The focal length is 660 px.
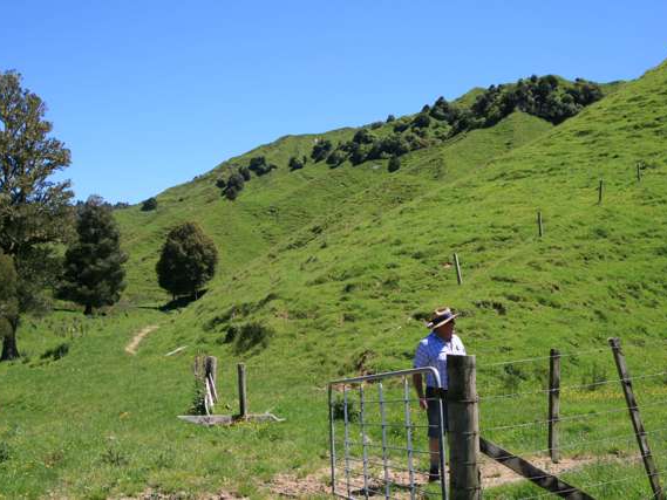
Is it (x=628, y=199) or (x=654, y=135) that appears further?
(x=654, y=135)

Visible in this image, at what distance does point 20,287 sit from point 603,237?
3652 cm

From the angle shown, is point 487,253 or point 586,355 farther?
point 487,253

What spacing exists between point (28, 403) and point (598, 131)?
159 feet

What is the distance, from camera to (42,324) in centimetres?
6015

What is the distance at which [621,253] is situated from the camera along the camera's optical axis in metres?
32.4

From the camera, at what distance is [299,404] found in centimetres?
2060

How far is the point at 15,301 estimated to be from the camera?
42.3 metres

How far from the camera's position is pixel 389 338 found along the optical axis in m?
27.2

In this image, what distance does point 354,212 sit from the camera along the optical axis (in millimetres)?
70347

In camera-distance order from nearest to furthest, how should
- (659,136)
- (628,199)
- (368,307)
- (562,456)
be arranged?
(562,456), (368,307), (628,199), (659,136)

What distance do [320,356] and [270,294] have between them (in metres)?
12.4

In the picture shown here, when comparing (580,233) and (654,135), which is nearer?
(580,233)

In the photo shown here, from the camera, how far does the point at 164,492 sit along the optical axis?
10.8 m

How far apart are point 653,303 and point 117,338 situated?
125ft

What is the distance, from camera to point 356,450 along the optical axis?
13.7 meters

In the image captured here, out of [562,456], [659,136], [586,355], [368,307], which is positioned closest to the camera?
[562,456]

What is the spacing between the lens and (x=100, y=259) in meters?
74.2

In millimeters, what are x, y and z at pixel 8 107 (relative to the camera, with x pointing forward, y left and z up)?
(44725, 21927, 9660)

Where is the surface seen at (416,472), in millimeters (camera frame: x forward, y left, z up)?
(10050, -1278, -3417)

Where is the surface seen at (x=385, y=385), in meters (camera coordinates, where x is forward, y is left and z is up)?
(22.99, -1.81, -4.77)

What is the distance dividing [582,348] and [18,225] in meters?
37.4

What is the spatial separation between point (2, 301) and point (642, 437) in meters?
41.3
